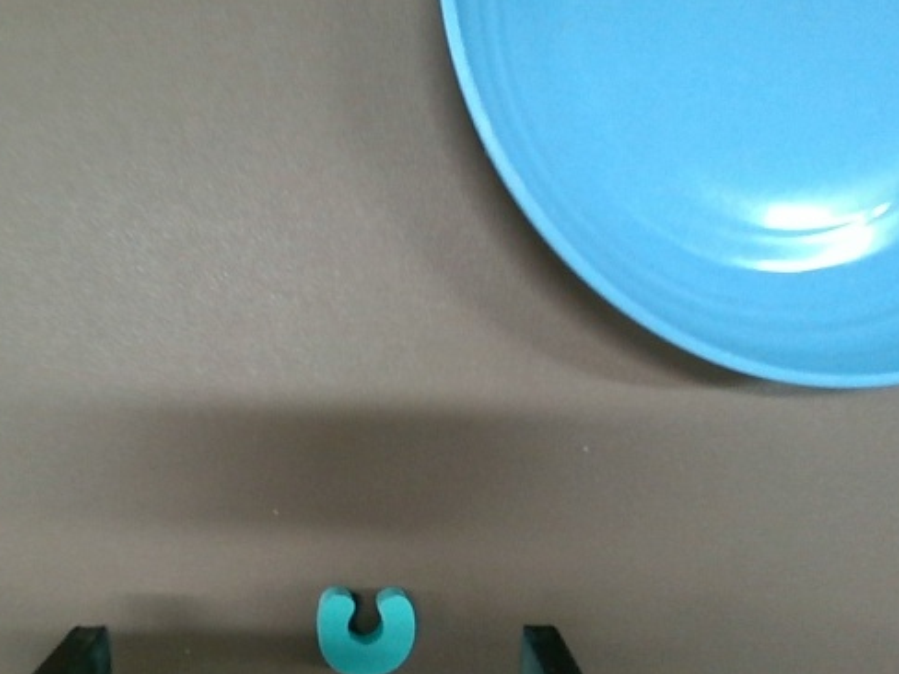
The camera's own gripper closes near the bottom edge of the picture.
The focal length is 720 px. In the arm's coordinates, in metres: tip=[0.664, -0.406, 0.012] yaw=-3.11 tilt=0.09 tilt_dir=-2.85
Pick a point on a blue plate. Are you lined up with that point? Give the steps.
Blue plate: pixel (706, 102)
Going straight down, the gripper lands at: (314, 615)
Offset right in the image ~ 0.108 m
Offset up in the image ~ 0.132 m
Image right, in the arm's axes = (cos(yaw), sin(yaw)) = (cos(-3.11), sin(-3.11)) = (-1.000, -0.032)
Image up, in the arm's axes = (-sin(yaw), cos(yaw)) = (0.032, -1.000)
Move = offset right * image right + offset up * image up = 0.108 * (-1.000, -0.032) + 0.132 * (0.032, -1.000) = (-0.104, -0.135) m
Target = tip + move = (0.664, -0.406) + (-0.104, -0.135) = (0.560, -0.541) m
Distance to move = sqrt((-0.104)**2 + (-0.135)**2) = 0.170 m
Lined up (within 0.02 m)? 0.170 >= 0.02, so no
